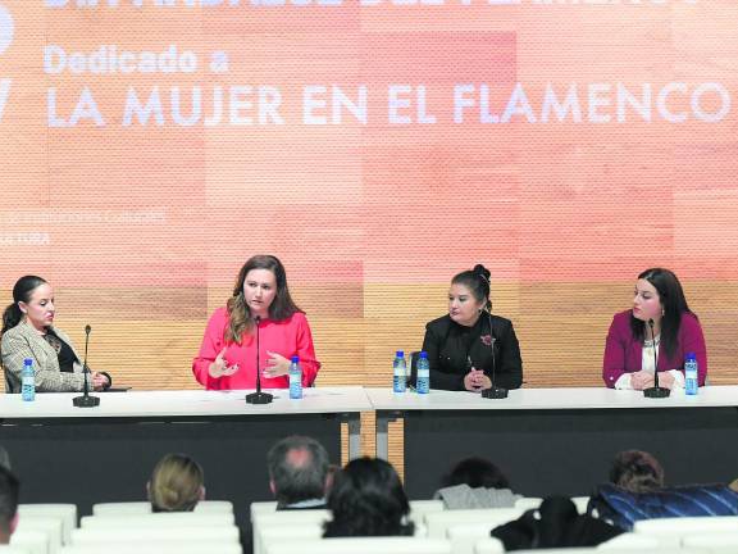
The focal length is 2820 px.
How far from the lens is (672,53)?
1752cm

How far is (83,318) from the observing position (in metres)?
17.4

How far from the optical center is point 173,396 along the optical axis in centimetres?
1461

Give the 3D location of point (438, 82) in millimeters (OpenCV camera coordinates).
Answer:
(431, -1197, 17363)

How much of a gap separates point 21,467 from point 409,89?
4.60m

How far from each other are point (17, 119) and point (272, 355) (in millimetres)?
3401

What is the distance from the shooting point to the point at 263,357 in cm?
1482

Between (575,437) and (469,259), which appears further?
(469,259)

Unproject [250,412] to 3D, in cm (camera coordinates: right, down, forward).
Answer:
(-57, 65, 1356)

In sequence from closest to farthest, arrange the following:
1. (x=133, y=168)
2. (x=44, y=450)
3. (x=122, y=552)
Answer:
(x=122, y=552), (x=44, y=450), (x=133, y=168)

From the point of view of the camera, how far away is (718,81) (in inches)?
691

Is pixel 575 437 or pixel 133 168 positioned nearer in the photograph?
pixel 575 437

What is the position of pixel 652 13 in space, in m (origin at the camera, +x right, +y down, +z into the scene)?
(1.76, -1.64, 17.51)

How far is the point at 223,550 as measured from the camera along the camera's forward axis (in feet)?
24.4

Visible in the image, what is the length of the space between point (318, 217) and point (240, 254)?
54 centimetres

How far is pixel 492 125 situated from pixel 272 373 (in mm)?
3483

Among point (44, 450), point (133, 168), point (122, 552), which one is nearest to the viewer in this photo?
point (122, 552)

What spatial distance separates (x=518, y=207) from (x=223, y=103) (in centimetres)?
195

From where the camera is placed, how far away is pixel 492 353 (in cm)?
1494

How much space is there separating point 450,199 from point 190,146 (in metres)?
1.64

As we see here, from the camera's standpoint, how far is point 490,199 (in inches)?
689

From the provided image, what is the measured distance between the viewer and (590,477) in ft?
46.8
